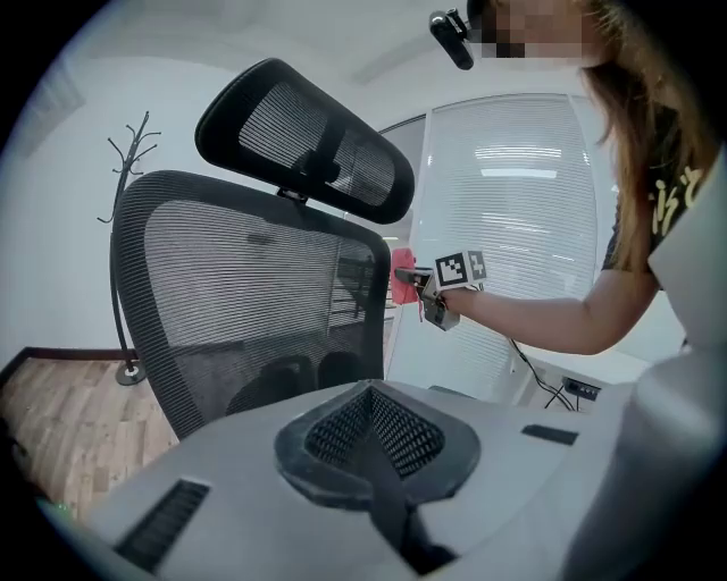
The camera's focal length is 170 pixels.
Query: Tell me how far it is between the surface at (328, 378) and the surface at (360, 344).
Result: 4.3 in
Query: Say the depth of the surface at (360, 344).
Result: 15.4 in
Query: Compared with the surface at (403, 393), is the surface at (328, 378) farther from the camera?
Result: yes
Query: How do the surface at (327, 369) and the surface at (249, 233) compare, which is closer to the camera?
Result: the surface at (249, 233)
Query: How far does the camera sit from the surface at (422, 406)?
Result: 2.7 in
